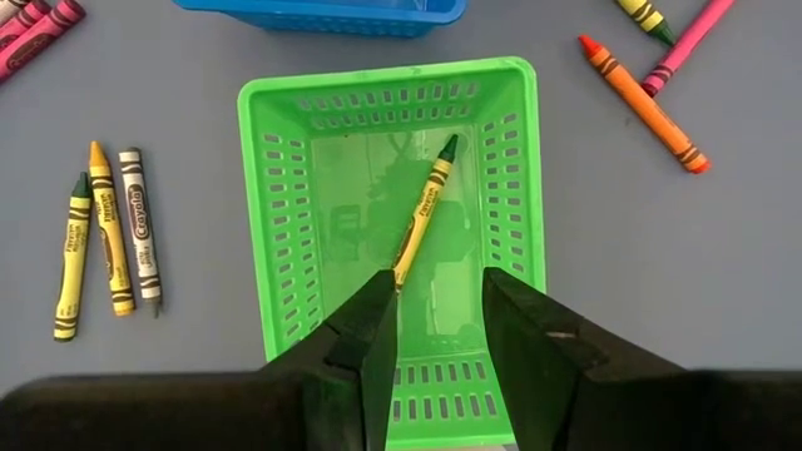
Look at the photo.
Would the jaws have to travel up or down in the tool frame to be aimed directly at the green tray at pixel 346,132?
Up
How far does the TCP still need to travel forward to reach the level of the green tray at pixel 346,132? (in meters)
0.114 meters
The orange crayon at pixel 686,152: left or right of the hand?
Right
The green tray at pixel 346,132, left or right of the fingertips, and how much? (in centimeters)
3.8 centimeters to the left
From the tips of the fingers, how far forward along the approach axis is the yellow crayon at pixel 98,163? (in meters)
0.109 meters
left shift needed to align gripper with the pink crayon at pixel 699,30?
No
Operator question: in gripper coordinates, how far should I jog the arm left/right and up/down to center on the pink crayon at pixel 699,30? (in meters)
0.135 meters to the right; 0.075 meters up
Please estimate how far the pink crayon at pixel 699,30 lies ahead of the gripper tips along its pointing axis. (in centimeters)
12.0 centimeters
